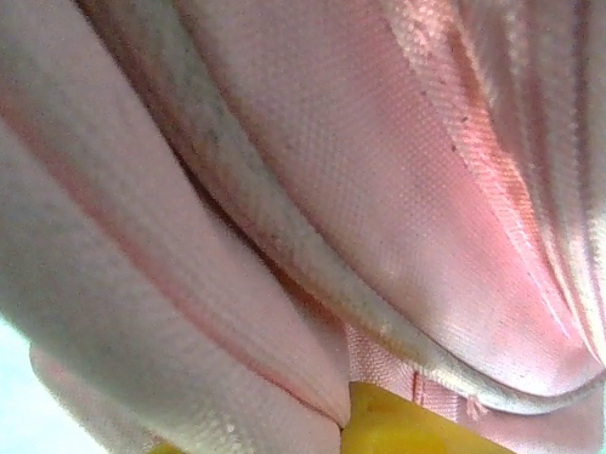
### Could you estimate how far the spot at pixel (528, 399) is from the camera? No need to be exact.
The spot at pixel (528, 399) sits about 4 inches away.

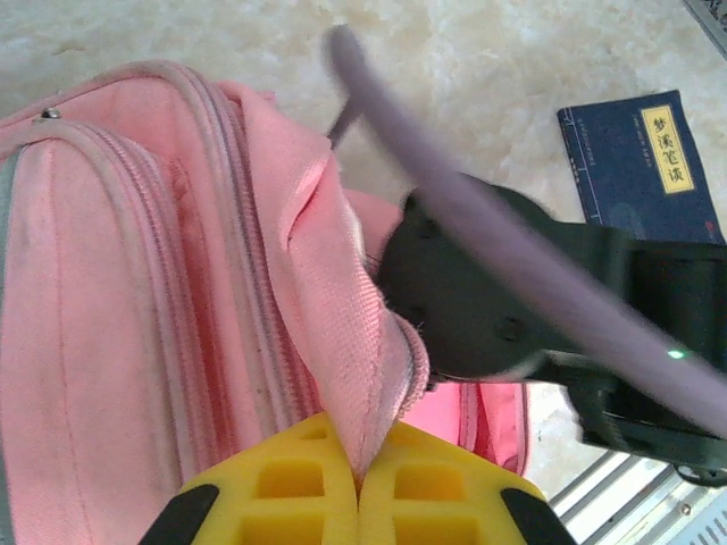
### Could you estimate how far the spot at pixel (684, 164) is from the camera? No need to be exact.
The spot at pixel (684, 164) sits about 18 inches away.

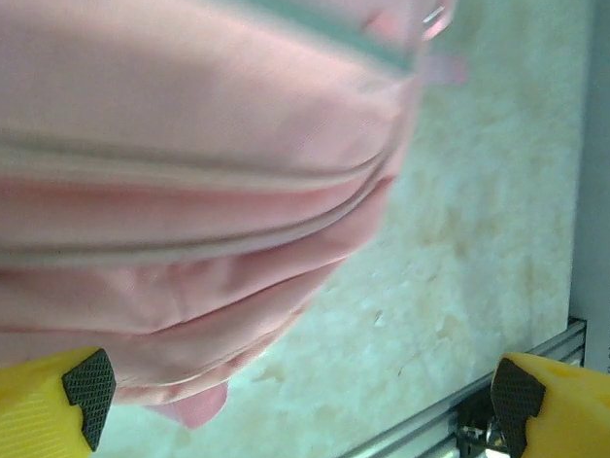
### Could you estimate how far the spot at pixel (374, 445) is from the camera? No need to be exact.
The spot at pixel (374, 445) sits about 13 inches away.

